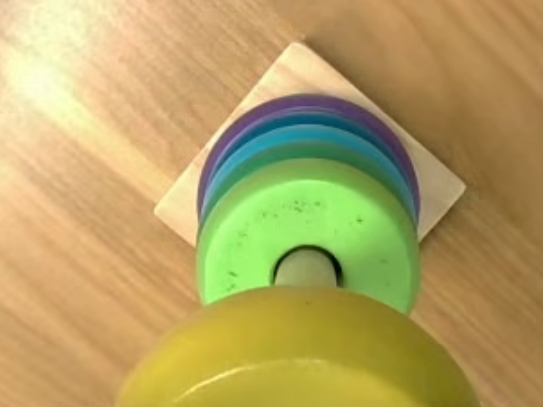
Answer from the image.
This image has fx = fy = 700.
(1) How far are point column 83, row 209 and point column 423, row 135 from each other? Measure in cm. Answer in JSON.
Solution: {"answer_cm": 13.8}
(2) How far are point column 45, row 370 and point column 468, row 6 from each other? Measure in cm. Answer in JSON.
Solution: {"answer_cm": 22.7}
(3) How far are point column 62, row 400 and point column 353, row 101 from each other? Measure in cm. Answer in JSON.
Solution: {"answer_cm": 17.8}
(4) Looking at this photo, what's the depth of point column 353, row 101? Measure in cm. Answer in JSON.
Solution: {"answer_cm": 25.0}
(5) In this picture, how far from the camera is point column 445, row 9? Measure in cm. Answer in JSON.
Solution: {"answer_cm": 26.0}
